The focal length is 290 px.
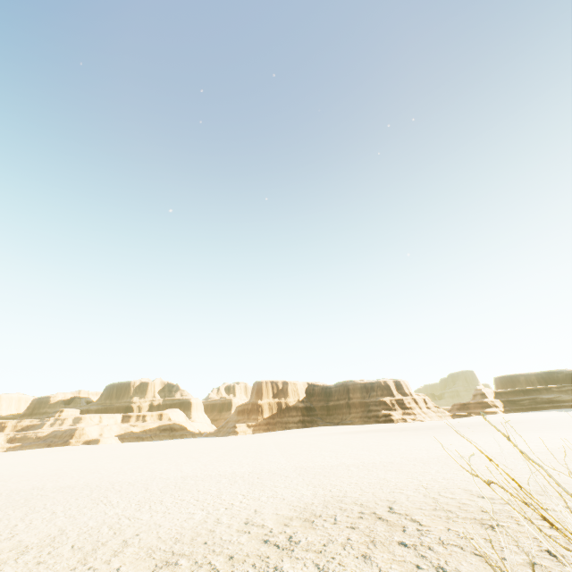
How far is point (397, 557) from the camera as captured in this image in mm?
2779

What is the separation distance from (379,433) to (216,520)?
30.9 meters

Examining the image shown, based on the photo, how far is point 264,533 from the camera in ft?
12.2

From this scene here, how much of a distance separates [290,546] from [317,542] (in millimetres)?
317

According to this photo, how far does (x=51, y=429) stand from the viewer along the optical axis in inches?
2899

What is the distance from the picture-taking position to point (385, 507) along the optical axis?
14.5 ft

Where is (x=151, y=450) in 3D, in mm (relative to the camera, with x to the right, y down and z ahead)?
(-14712, 18036, 31281)

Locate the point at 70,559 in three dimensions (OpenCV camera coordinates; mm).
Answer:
(-2521, 3189, 3340)

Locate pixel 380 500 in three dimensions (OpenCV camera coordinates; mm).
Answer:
(1580, 3602, 4793)

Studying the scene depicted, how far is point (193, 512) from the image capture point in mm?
4949

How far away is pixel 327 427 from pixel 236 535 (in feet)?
252

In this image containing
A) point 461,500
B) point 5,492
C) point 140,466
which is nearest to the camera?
point 461,500

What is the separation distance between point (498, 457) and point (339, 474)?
196 inches

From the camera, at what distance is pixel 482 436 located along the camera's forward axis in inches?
654

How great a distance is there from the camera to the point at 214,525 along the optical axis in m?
4.18

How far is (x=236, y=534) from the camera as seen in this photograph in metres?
3.75

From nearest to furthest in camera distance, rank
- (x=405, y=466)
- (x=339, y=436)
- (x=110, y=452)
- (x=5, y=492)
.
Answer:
(x=405, y=466), (x=5, y=492), (x=339, y=436), (x=110, y=452)

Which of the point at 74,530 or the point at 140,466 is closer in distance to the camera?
the point at 74,530

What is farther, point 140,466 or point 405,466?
point 140,466

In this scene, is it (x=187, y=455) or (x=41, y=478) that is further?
(x=187, y=455)

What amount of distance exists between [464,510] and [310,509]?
2.22m

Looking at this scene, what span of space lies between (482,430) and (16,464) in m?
39.3

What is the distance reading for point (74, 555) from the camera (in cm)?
344
